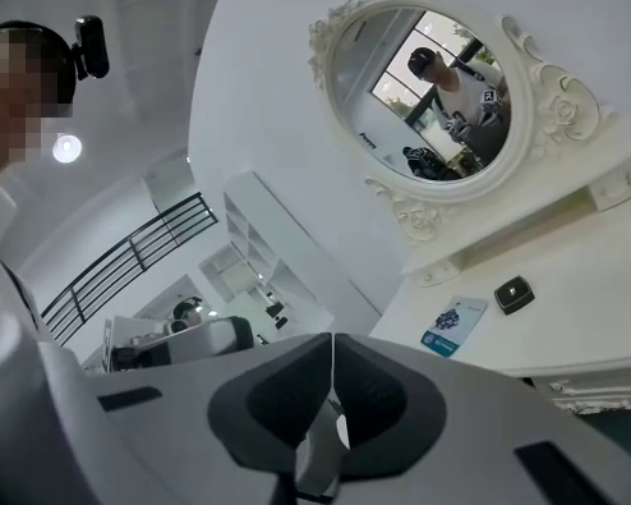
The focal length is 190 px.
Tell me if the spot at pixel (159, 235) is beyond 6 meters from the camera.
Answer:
No
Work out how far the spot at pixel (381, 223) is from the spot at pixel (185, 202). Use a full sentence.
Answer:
The vector from the spot at pixel (381, 223) to the spot at pixel (185, 202) has a length of 3.64 meters.
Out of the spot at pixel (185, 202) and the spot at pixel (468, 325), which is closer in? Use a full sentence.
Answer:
Of the spot at pixel (185, 202) and the spot at pixel (468, 325), the shallower in depth is the spot at pixel (468, 325).
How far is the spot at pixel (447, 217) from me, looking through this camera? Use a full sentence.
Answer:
The camera sees the spot at pixel (447, 217) at a depth of 0.51 meters.
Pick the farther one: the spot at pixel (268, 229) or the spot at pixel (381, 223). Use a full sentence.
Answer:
Of the spot at pixel (268, 229) and the spot at pixel (381, 223), the more remote from the camera is the spot at pixel (268, 229).
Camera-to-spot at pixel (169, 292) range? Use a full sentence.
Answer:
The spot at pixel (169, 292) appears at a camera distance of 2.59 meters.
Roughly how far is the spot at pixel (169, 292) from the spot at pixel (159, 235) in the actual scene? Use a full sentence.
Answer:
The distance separating the spot at pixel (169, 292) and the spot at pixel (159, 235) is roughly 1.03 meters.
